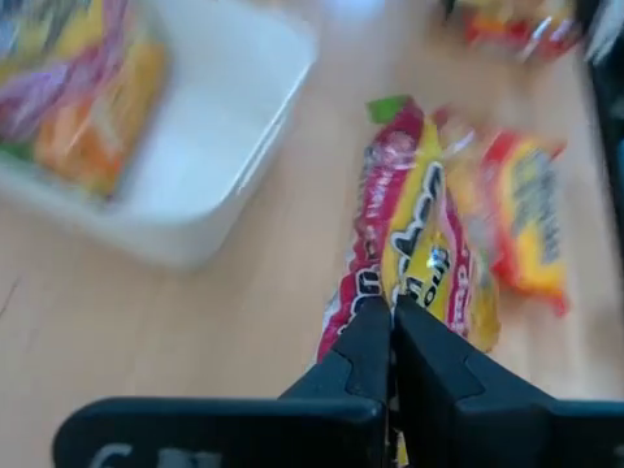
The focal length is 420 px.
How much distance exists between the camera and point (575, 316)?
29.3 cm

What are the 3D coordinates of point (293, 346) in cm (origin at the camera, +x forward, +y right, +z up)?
(24.1, -1.0, -6.4)

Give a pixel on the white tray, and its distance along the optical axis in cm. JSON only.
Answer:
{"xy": [208, 155], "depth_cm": 28.3}

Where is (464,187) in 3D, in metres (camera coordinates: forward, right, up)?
(0.278, 0.104, 0.031)

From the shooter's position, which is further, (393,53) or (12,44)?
(393,53)

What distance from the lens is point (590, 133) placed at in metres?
0.392

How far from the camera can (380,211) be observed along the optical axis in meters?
0.117

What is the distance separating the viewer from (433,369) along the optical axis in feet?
0.215

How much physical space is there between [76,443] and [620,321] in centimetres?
37.0

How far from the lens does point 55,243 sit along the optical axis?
239 millimetres

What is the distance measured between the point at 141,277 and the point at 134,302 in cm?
1.4

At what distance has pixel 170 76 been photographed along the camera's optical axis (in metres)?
0.290

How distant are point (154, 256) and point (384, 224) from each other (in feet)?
0.565

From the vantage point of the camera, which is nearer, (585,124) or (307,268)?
(307,268)

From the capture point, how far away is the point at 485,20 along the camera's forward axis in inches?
15.14

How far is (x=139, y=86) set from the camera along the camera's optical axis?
24.7cm

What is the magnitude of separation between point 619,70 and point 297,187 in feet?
1.810
